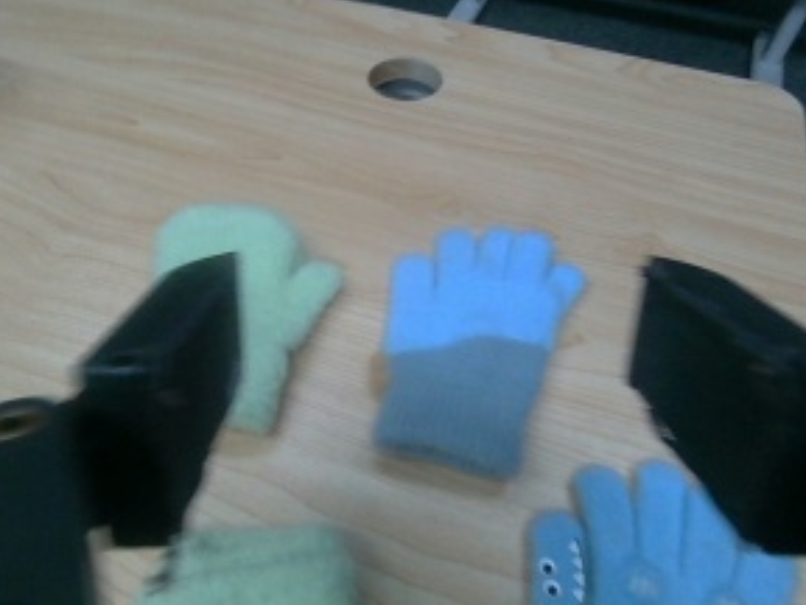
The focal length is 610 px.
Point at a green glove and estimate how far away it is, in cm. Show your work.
Position in the image: (239, 567)
Edge pixels: (166, 565), (354, 565)
Size in the image = 354 - 166 = 188 px
Real size: about 6.1 cm
Distance from the camera = focal length * real size / size in the image = 610 * 6.1 / 188 = 19.8 cm
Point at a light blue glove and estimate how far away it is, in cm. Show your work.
Position in the image: (482, 298)
Edge pixels: (391, 322), (545, 363)
Size in the image = sqrt((545 - 391)^2 + (363 - 322)^2) = 159 px
Real size: about 6.9 cm
Distance from the camera = focal length * real size / size in the image = 610 * 6.9 / 159 = 26.5 cm
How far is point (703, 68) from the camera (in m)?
1.49
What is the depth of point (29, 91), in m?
0.40
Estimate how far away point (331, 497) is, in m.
0.23
